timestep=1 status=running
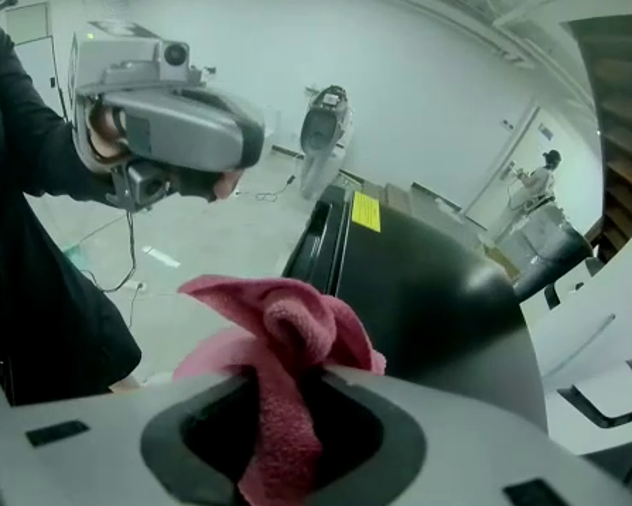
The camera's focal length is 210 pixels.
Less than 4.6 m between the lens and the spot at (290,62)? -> Yes
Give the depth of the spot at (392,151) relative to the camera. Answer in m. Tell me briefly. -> 3.05 m, roughly.
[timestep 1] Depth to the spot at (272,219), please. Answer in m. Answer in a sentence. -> The depth is 2.21 m.
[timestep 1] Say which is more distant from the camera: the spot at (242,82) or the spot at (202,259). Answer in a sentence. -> The spot at (242,82) is the farther one.
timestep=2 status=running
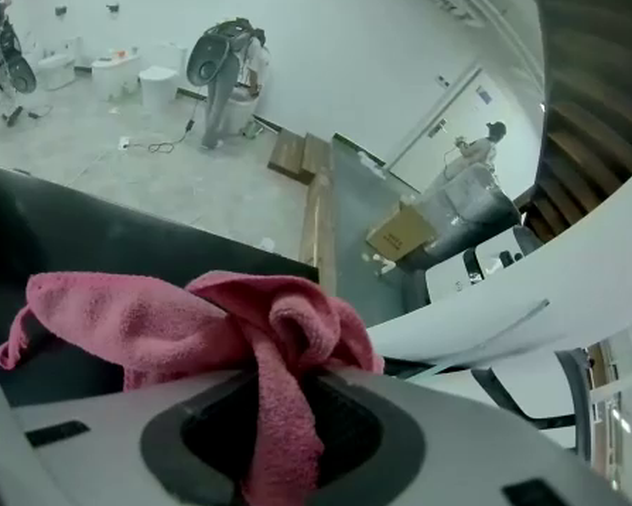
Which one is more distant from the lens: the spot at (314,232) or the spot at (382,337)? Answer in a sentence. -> That's the spot at (314,232).
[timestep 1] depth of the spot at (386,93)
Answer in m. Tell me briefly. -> Depth: 2.55 m.
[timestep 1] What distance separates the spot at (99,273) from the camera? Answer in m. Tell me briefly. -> About 1.21 m.
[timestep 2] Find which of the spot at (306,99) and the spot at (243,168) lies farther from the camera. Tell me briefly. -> the spot at (306,99)
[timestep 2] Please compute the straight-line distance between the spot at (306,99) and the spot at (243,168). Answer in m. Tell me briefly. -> About 1.45 m, straight-line.
